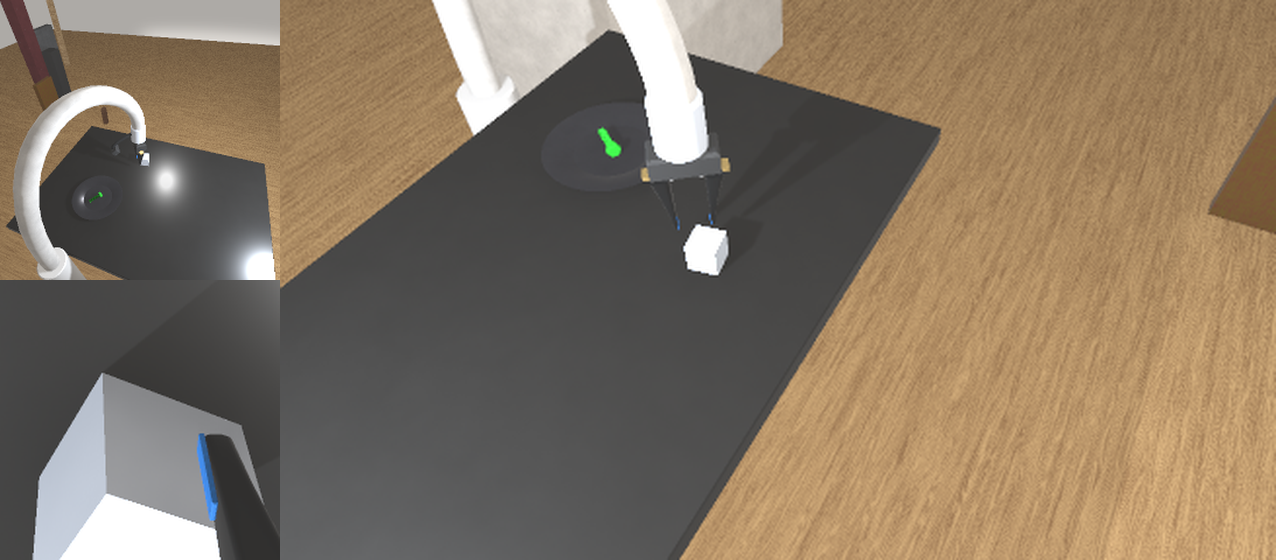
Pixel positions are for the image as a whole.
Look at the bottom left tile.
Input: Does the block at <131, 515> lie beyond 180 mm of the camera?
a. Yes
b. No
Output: b. No
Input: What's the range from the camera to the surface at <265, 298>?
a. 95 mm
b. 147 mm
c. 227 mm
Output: b. 147 mm
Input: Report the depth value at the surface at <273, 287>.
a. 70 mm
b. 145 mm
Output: b. 145 mm
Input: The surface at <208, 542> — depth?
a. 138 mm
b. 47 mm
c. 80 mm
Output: a. 138 mm
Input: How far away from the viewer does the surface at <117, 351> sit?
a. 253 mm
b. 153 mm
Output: b. 153 mm
